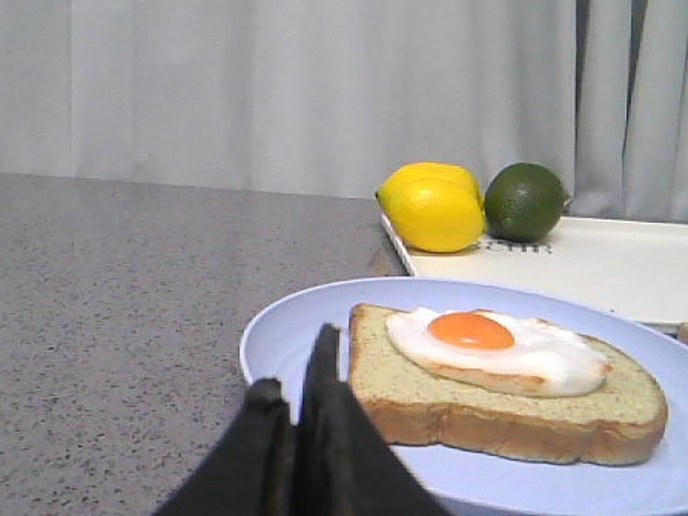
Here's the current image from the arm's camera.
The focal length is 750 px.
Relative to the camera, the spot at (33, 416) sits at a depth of 32.2 cm.
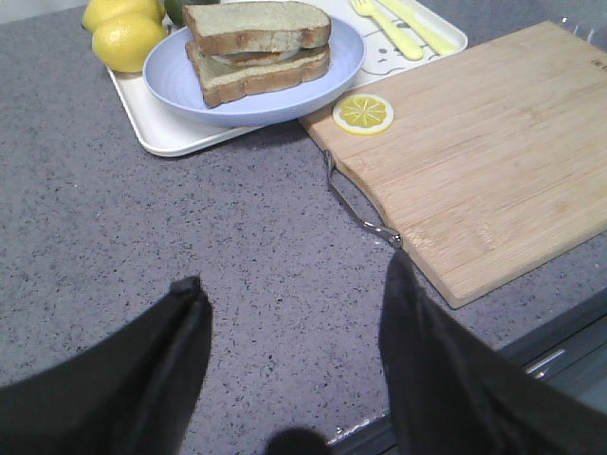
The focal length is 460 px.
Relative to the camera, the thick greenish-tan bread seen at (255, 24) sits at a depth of 44.4 cm.
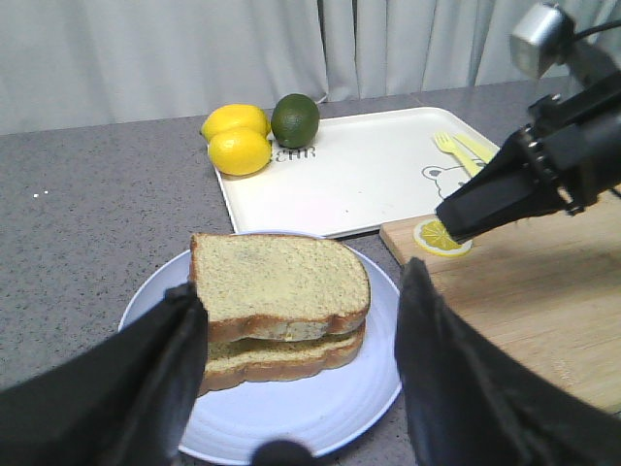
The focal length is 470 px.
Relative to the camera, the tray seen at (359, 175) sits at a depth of 60.4 cm.
